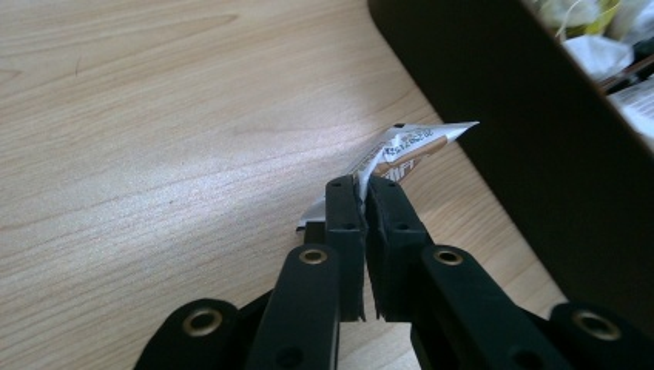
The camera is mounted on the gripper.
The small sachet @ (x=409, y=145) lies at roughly 116 mm from the camera.
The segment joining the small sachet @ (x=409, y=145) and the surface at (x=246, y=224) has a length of 67 mm.
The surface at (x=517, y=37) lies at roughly 111 mm from the camera.
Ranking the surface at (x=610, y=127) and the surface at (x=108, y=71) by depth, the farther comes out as the surface at (x=108, y=71).
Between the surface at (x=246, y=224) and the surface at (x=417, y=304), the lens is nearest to the surface at (x=417, y=304).
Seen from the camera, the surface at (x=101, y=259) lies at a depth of 116 mm.
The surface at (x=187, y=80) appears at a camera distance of 144 mm.
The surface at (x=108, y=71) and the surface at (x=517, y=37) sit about 157 mm from each other.
